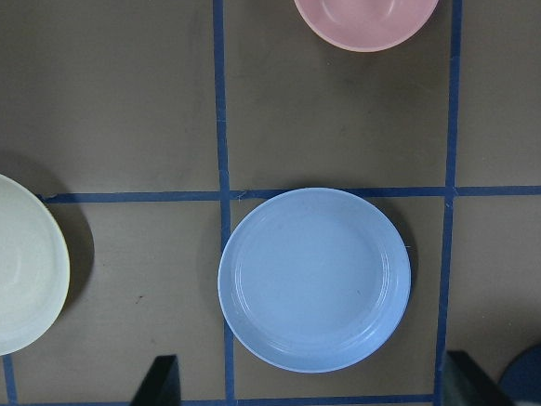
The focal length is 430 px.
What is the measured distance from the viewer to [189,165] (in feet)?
1.491

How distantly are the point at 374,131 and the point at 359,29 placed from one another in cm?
10.2

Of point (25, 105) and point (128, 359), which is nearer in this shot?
point (25, 105)

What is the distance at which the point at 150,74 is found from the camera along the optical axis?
1.446 feet

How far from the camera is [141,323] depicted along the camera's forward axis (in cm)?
48.0

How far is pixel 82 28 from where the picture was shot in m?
0.434

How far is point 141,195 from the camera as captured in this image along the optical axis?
458 millimetres

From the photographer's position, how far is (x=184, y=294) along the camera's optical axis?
1.559 ft

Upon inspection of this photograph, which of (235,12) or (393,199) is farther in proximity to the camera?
(393,199)

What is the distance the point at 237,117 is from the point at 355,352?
28.5 cm

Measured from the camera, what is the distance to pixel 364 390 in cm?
49.3

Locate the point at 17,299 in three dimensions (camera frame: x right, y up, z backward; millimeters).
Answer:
(-274, -105, -469)

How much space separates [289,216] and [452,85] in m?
0.218

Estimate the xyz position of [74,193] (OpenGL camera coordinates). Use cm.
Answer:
(-20.6, 1.0, -45.8)

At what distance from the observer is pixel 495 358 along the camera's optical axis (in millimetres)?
488

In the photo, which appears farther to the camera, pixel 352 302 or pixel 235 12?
pixel 352 302

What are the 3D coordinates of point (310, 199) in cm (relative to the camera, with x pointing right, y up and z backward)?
(4.2, 0.4, -44.5)

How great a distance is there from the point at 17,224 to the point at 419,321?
449 mm

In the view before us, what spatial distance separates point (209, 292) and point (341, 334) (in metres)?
0.154

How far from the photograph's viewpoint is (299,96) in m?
0.445

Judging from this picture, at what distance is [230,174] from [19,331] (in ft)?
0.934
